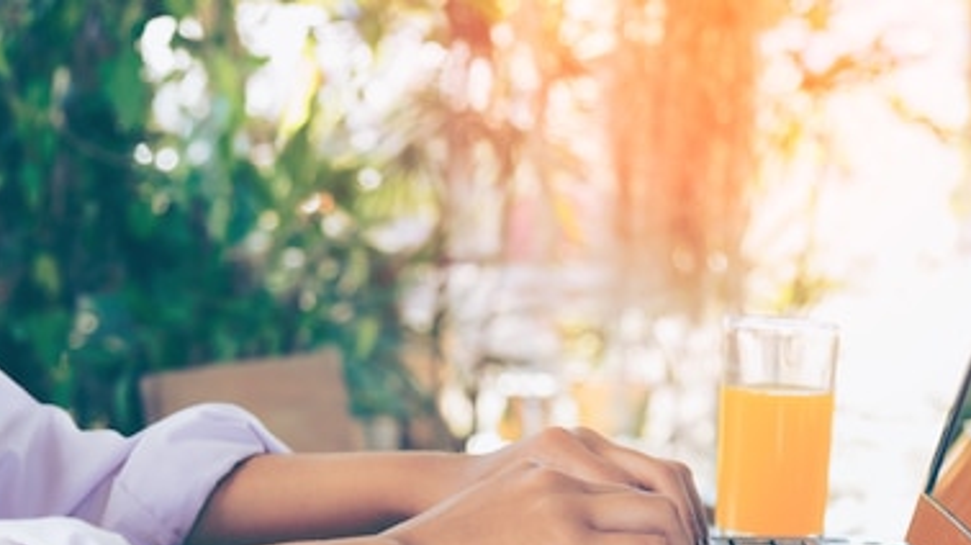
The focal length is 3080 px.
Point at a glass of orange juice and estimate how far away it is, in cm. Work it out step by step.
Position in the image: (774, 425)
Opposite edges: (766, 533), (782, 317)
Span in the image = √((782 − 766)² + (533 − 317)²) = 217 px
Actual span ≈ 9.9 cm
Distance from the camera = focal length × actual span ÷ span in the image = 3080 × 9.9 ÷ 217 = 140.5 cm
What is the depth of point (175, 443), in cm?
126.9
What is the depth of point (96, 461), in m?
1.298
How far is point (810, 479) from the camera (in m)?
1.399
